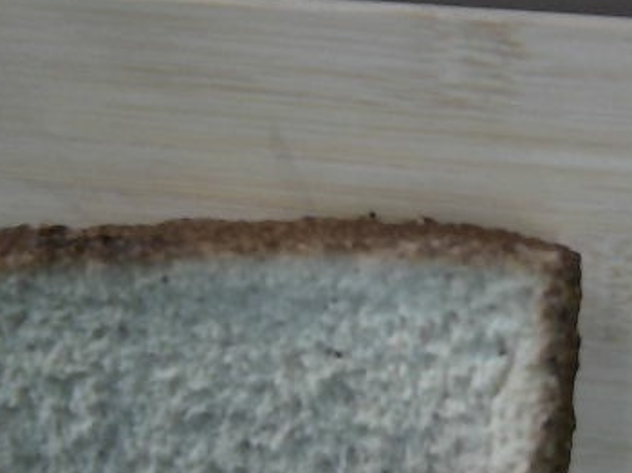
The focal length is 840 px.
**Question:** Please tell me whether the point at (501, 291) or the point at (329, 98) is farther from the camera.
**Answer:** It would be the point at (329, 98).

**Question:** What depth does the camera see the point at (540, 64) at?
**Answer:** That's 14.4 cm.

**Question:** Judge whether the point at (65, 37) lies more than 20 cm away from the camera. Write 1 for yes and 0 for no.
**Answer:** 0

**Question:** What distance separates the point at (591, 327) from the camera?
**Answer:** Roughly 15.0 cm from the viewpoint.

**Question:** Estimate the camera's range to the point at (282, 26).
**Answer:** Maybe 15.2 cm.

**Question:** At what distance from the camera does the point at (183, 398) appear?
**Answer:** That's 13.9 cm.

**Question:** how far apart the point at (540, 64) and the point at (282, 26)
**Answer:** roughly 4.5 cm

